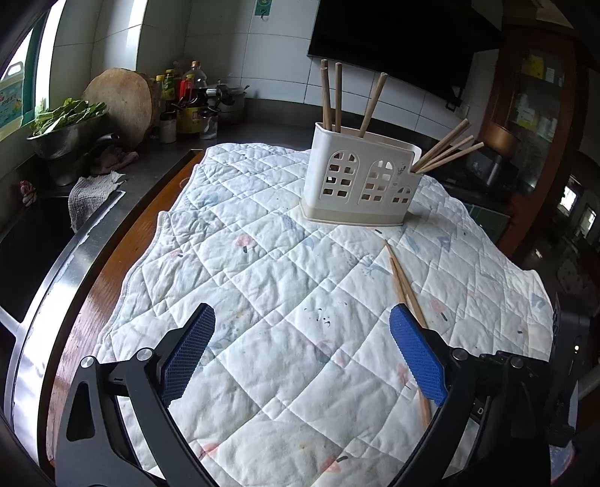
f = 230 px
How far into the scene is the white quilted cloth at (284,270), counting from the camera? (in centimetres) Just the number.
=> 27.0
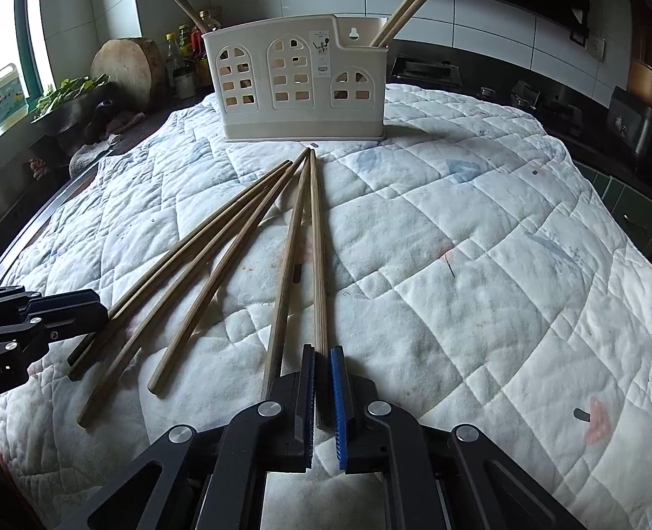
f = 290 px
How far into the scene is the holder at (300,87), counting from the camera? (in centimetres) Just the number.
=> 25.2
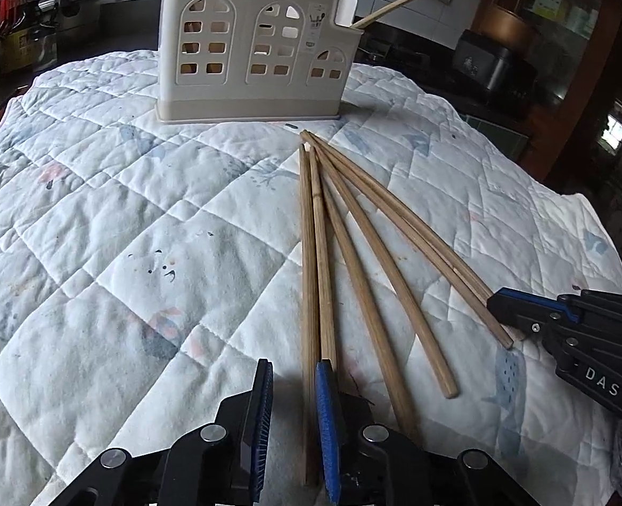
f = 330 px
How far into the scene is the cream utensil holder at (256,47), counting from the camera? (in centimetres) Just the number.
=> 24.1
